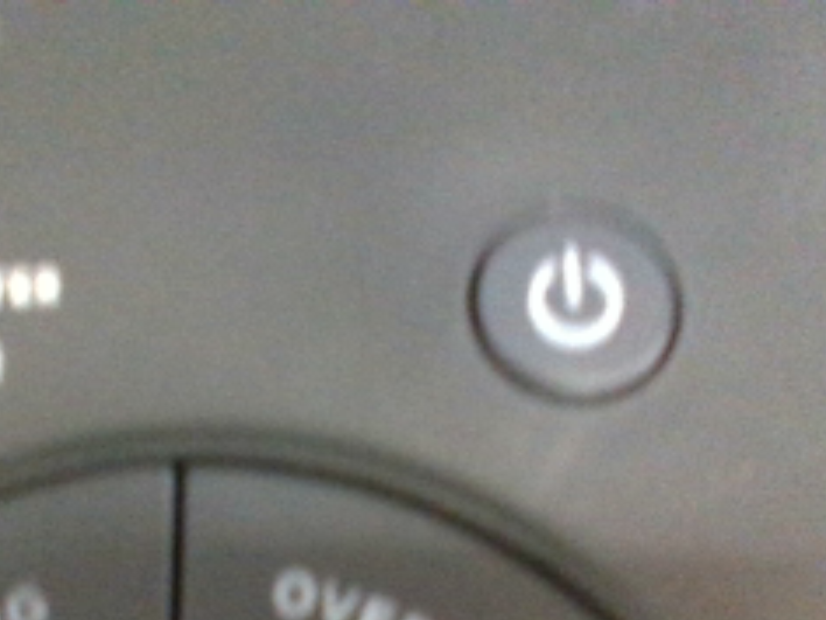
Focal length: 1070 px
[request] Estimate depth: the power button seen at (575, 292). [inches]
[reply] Around 2.6 inches.
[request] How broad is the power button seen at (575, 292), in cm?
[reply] Around 1.2 centimeters.
